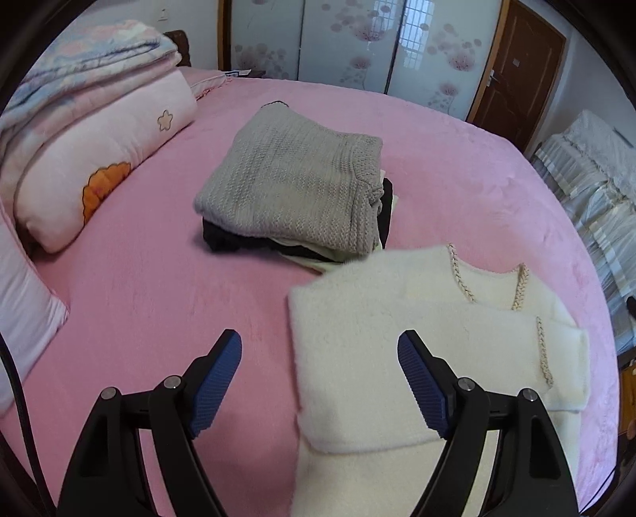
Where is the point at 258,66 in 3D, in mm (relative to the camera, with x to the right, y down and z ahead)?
(-463, -1629, 1406)

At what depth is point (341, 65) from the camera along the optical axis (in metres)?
1.32

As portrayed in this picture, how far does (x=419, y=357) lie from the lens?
8.7cm

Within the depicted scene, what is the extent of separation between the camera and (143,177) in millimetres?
421

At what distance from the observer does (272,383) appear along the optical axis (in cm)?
23.6

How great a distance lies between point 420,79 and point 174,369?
2060 mm

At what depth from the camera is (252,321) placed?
27.4 centimetres

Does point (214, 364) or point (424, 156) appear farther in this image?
point (424, 156)

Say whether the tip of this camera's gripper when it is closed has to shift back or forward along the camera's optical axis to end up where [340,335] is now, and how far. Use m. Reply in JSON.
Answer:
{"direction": "forward", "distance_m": 0.121}

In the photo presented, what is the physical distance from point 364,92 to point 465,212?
3.043 ft

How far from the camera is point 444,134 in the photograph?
0.75 meters

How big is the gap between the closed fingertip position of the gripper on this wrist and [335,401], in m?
0.12

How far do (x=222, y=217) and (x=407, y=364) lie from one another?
26.2 centimetres

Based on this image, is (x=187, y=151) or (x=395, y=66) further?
(x=395, y=66)

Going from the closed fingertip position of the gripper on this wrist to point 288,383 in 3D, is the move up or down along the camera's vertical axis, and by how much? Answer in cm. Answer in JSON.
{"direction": "down", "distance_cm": 8.5}

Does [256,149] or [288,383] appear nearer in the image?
[288,383]

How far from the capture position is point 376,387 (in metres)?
0.22

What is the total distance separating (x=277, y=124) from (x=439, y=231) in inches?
13.29

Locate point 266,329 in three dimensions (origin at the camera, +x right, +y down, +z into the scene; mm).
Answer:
(-58, 68, 271)

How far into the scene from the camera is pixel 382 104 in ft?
2.80

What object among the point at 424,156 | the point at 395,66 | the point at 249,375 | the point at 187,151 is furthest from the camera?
the point at 395,66

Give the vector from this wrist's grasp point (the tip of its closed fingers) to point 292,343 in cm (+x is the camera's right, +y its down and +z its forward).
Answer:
(-2.6, 4.7, 13.5)

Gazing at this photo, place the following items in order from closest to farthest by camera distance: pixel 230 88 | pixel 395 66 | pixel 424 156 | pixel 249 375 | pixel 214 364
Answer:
1. pixel 214 364
2. pixel 249 375
3. pixel 424 156
4. pixel 230 88
5. pixel 395 66

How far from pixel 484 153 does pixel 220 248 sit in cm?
99.6

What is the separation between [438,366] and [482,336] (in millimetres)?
265

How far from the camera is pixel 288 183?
31.1 cm

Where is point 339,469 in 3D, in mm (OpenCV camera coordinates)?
(22, 193, 178)
